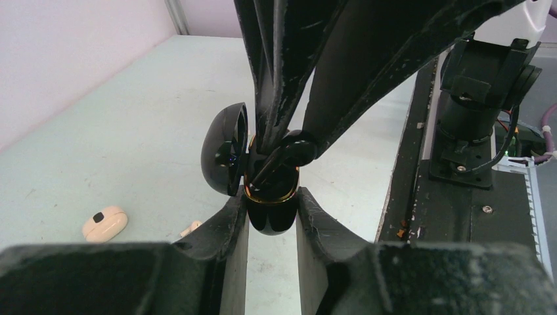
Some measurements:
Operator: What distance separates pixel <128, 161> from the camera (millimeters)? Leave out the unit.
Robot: 478
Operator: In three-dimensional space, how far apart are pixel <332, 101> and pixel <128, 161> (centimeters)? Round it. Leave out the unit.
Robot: 47
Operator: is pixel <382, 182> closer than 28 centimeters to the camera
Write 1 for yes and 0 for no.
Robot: 0
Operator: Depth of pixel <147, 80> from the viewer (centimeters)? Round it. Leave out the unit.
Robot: 67
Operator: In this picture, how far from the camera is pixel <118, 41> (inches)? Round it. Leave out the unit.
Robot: 28
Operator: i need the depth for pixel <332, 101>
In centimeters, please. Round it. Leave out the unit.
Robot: 10
